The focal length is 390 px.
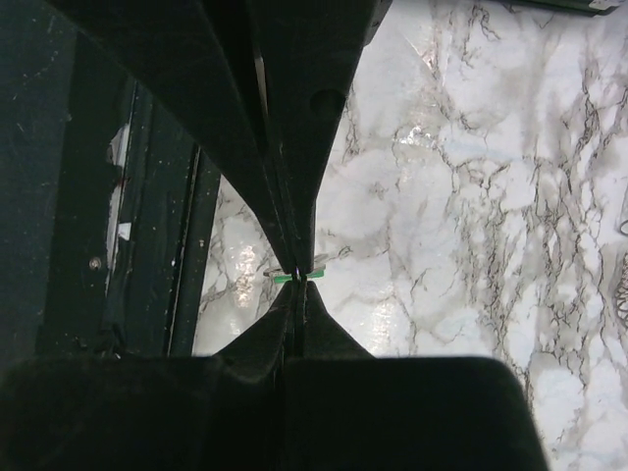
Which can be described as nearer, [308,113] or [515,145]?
[308,113]

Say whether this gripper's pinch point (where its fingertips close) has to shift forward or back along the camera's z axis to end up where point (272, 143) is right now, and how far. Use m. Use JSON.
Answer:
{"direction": "back", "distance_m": 0.054}

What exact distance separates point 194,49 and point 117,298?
355mm

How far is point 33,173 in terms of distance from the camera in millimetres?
362

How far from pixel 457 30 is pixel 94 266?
1.280ft

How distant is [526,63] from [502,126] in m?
0.06

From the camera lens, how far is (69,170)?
358 mm

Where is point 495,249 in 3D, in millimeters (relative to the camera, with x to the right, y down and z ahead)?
(156, 11, 335)

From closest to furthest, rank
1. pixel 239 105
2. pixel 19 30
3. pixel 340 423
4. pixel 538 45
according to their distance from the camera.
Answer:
1. pixel 340 423
2. pixel 239 105
3. pixel 538 45
4. pixel 19 30

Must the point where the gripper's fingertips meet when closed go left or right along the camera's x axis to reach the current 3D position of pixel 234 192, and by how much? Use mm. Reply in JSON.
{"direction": "left", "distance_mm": 69}

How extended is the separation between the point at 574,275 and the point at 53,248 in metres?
0.48

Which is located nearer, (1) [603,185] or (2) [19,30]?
(1) [603,185]

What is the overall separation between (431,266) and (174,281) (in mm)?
237

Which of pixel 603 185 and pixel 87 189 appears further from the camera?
pixel 87 189

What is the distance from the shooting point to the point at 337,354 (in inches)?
3.16

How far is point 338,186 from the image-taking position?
1.122ft

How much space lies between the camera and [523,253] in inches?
13.13

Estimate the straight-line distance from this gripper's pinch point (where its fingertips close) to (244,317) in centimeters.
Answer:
22.2

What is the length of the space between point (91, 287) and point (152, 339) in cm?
7.5

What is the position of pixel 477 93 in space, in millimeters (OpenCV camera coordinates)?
(138, -124, 328)

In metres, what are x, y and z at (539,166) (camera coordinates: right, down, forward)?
(0.191, -0.061, 0.328)

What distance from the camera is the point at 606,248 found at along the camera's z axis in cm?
32.8

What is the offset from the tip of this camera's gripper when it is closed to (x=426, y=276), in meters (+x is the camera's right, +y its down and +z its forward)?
(0.103, 0.015, 0.192)

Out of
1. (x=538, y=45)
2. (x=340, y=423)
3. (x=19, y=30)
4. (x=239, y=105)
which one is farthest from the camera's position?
(x=19, y=30)

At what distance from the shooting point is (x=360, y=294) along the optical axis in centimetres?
34.6

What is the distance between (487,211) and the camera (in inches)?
13.14

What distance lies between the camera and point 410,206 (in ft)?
1.11
